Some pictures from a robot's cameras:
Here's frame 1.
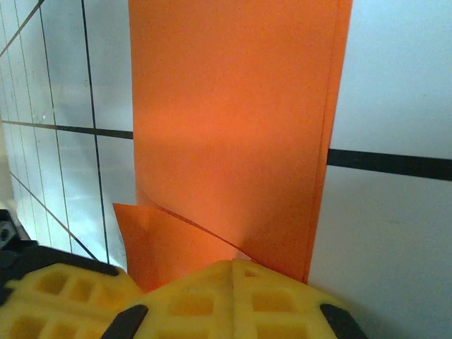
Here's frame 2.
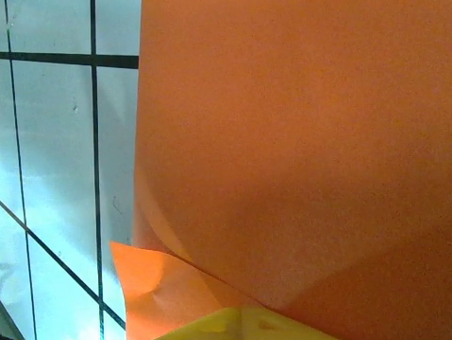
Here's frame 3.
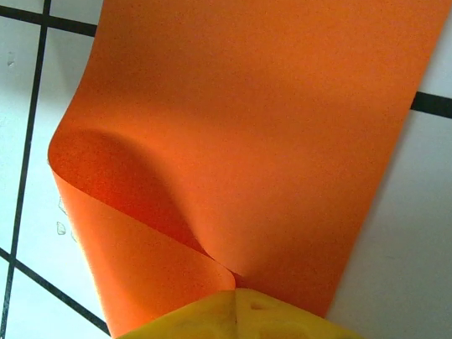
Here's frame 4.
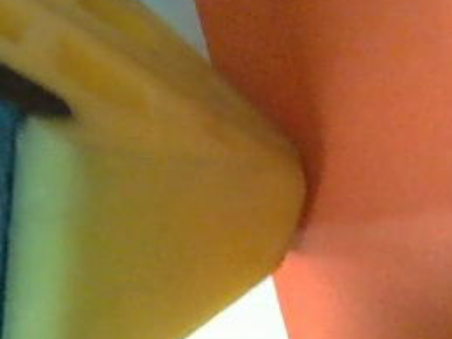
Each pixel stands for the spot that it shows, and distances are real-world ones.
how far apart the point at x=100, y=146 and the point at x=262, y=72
1.4 inches

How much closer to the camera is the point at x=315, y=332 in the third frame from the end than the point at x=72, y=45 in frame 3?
1.8 inches

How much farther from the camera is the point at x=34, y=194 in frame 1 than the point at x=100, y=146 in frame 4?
12.9 inches

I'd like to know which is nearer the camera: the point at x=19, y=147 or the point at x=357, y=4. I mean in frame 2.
The point at x=357, y=4

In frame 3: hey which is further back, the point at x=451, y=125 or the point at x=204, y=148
The point at x=204, y=148

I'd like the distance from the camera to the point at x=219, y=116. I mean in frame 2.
3.7 inches

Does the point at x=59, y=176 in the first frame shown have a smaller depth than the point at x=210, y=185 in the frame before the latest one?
No

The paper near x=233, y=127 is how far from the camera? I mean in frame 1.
3.4 inches

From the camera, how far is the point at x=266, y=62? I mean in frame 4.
3.3 inches

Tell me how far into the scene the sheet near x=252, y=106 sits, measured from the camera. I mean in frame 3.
3.5 inches

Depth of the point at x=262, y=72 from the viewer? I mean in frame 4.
3.3 inches

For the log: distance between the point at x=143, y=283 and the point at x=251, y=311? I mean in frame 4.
1.4 inches

